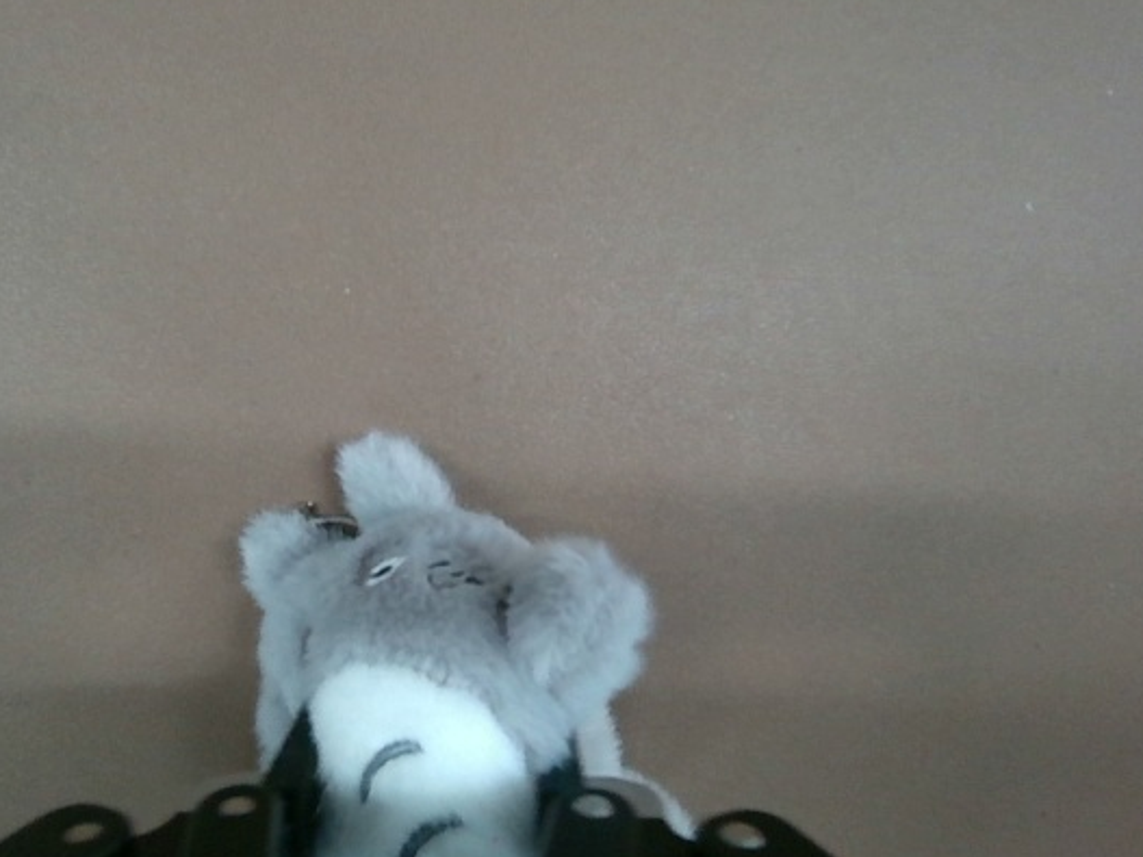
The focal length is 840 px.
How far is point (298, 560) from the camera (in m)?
0.170
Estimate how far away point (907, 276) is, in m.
0.209
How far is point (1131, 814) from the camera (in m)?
0.232
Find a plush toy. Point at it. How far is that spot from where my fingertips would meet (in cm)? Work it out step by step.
Where the fingertips would meet: at (435, 772), depth: about 16.4 cm
Plush toy: at (454, 651), depth: about 13.4 cm
Ahead = object depth - fingertip depth = 13.4 - 16.4 = -3.0 cm
Right of the fingertips: about 0.5 cm
Down from the fingertips: about -3.1 cm
Straight-line distance = sqrt(ahead^2 + right^2 + down^2) = sqrt((-3.0)^2 + 0.5^2 + (-3.1)^2) = 4.3 cm
